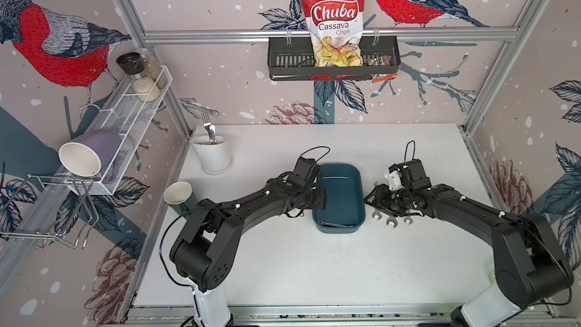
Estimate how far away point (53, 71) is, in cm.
66.3
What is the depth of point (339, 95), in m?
1.19
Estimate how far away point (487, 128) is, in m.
1.23
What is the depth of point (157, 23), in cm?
93.2
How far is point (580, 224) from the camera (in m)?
0.76
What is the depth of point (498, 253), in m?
0.48
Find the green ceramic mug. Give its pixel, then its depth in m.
(179, 194), 0.958 m
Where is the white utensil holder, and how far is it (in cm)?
(217, 158), 103.3 cm
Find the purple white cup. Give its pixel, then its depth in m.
(90, 154), 0.617 m
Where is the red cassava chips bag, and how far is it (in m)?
(335, 14), 0.815 m
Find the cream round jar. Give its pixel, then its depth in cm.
(145, 90), 84.8 cm
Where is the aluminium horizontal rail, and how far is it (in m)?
(152, 36), 0.949 m
